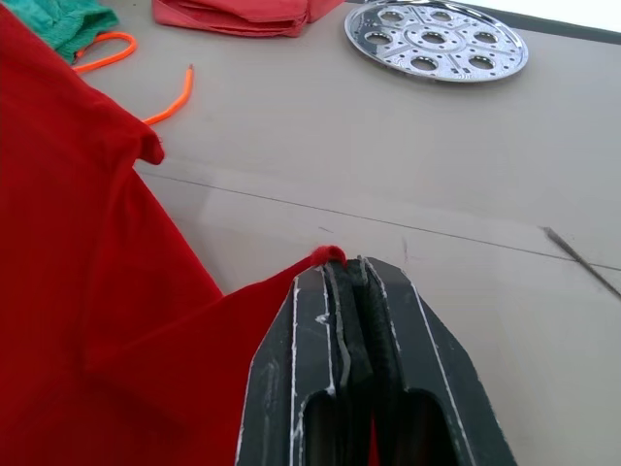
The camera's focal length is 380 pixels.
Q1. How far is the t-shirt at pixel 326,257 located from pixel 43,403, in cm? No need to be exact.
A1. 16

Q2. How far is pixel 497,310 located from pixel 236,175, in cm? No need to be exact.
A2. 19

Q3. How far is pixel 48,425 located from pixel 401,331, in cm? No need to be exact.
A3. 18

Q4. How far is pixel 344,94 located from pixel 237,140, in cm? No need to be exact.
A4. 12

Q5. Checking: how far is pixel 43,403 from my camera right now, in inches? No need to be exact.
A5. 7

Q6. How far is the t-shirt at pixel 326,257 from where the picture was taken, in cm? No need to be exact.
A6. 10

